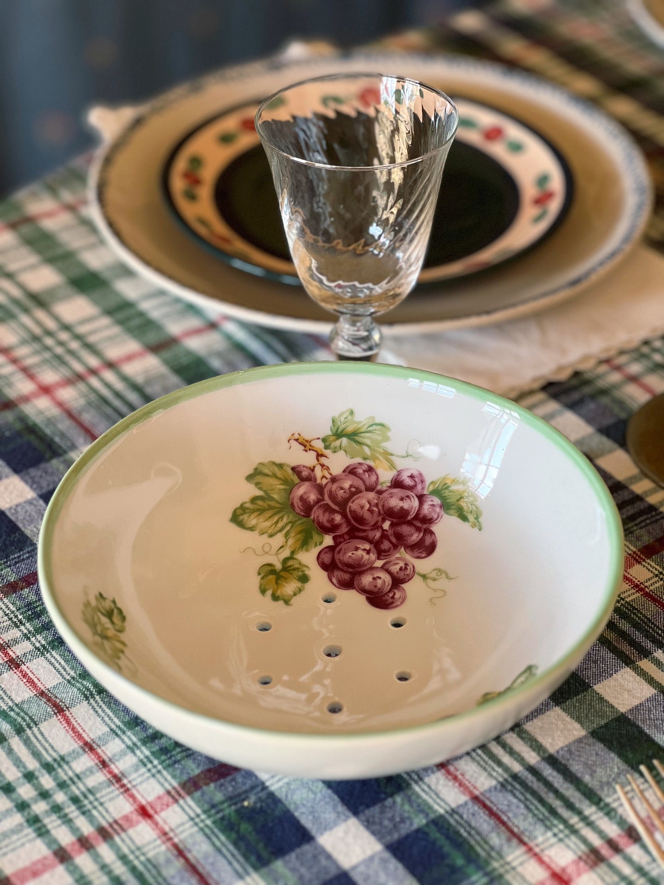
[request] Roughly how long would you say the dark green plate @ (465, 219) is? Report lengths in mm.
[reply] Probably 209 mm.
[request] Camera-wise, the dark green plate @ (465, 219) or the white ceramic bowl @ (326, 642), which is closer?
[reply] It's the white ceramic bowl.
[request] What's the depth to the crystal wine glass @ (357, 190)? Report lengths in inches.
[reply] Roughly 22.8 in.
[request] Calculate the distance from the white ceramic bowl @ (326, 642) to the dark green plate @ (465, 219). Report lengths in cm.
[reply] 28.1 cm
